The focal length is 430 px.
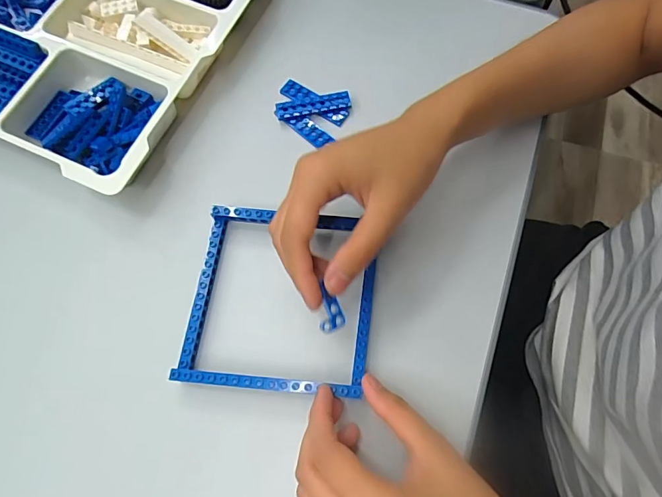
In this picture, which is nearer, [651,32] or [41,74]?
[651,32]

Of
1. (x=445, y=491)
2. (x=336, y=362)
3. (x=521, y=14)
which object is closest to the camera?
(x=445, y=491)

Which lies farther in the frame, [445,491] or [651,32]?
[651,32]

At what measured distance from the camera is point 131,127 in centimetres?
35.8

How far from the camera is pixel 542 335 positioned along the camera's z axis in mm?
428

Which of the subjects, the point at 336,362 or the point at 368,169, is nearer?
the point at 368,169

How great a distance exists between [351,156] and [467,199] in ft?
0.44

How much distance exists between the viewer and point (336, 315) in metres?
0.27

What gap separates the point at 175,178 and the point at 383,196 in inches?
7.87

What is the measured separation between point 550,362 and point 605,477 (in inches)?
4.29

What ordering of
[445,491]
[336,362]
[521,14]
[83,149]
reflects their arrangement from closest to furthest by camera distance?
[445,491] < [336,362] < [83,149] < [521,14]

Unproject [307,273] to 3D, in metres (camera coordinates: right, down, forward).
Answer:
(-0.013, 0.015, 0.258)

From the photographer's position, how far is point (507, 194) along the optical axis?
1.119ft

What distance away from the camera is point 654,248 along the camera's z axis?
0.32 meters

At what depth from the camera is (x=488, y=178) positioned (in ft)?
1.11

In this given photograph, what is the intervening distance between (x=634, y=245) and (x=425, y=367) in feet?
0.69

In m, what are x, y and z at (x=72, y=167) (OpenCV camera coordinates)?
(-0.191, -0.060, 0.332)

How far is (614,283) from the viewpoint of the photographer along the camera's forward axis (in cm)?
35.9

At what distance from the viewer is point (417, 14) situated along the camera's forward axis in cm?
43.9

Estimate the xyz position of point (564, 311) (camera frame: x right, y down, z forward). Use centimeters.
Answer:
(22.7, 6.1, 40.6)

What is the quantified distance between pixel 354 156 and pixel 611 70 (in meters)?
0.24

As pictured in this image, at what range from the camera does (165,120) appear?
1.184ft

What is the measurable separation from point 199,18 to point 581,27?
1.043 ft
